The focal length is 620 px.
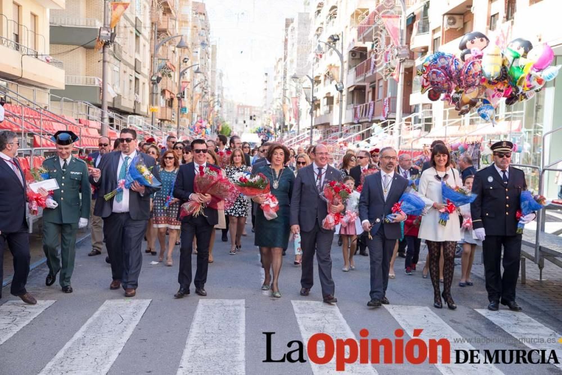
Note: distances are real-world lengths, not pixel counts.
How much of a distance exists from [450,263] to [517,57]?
268 inches

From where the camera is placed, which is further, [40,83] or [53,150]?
[40,83]

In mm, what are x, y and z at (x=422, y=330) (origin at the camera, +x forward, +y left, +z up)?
(6875, -1569, -1590)

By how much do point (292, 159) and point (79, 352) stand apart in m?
15.2

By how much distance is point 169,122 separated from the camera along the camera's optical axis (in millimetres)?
66312

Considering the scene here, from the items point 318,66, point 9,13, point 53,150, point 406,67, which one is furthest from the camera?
point 318,66

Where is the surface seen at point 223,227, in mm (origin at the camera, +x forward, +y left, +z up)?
(12242, 1138, -800)

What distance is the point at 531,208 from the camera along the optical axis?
7871 mm

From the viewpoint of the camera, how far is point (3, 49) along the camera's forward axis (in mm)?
19938

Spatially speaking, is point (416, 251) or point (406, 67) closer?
point (416, 251)

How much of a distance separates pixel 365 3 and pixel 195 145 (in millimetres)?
47128

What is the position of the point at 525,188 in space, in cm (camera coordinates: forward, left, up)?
(818, -322, -1)

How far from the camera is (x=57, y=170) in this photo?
27.3 feet

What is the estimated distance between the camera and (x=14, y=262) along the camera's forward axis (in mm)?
7453

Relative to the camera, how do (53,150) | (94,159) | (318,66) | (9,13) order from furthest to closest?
1. (318,66)
2. (9,13)
3. (53,150)
4. (94,159)

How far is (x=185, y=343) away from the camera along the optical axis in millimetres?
6125

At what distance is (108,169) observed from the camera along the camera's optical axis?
27.4ft

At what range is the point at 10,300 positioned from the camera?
7.78 metres

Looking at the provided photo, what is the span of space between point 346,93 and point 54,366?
5243 centimetres

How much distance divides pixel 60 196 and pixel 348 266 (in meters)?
4.80

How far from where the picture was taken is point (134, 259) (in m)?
8.23

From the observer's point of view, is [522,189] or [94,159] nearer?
[522,189]

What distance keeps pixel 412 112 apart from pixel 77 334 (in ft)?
111
